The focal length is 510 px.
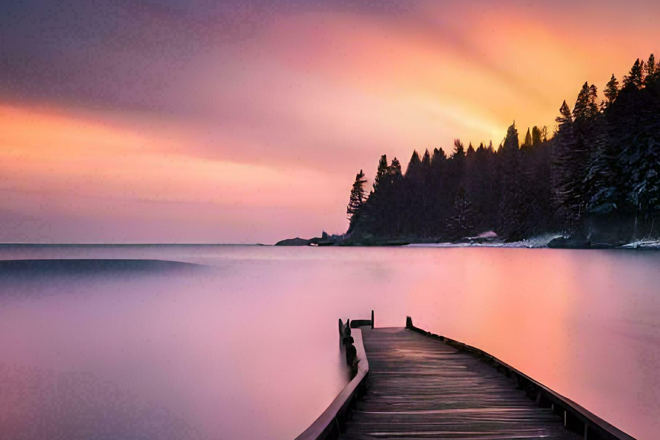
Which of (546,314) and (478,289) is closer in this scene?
(546,314)

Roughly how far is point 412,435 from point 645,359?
446 inches

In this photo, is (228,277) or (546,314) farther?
(228,277)

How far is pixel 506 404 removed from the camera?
294 inches

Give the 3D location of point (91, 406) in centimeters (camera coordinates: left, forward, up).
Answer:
(539, 1211, -429)

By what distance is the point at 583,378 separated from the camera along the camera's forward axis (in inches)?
497

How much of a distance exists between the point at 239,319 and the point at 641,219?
6325cm

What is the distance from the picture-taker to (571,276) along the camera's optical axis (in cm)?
3805

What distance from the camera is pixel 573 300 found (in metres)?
26.5

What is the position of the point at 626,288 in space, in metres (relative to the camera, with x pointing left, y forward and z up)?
(-17.92, 29.06, -4.18)

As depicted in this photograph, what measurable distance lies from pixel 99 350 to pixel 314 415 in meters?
10.3

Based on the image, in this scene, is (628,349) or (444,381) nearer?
(444,381)

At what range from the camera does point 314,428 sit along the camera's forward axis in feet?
17.2

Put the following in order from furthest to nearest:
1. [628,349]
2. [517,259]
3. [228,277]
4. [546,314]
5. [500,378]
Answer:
[517,259] → [228,277] → [546,314] → [628,349] → [500,378]

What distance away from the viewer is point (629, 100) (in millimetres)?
65850

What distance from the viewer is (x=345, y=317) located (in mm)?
25320

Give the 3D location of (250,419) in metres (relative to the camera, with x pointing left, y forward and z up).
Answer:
(1.69, 11.15, -4.34)

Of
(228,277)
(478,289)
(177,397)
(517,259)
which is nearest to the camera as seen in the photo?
(177,397)

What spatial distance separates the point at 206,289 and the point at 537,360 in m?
30.2

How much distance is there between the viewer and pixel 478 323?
2191 cm

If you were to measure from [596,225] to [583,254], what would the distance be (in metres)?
12.5

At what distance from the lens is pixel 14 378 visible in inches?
594

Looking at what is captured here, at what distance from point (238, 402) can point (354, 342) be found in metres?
3.12
